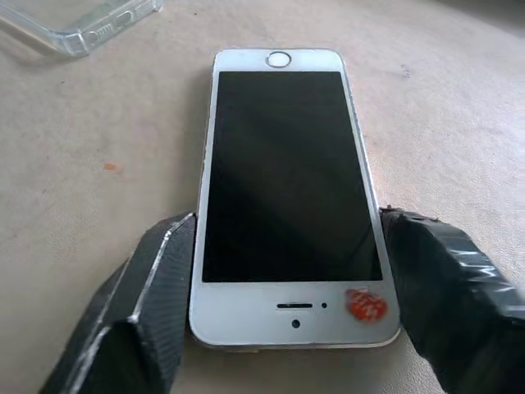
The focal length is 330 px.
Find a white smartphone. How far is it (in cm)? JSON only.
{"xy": [292, 272], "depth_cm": 9.3}
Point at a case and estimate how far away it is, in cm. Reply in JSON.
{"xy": [66, 28], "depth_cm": 15.6}
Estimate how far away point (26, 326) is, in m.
0.09
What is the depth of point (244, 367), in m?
0.09
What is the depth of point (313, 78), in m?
0.14
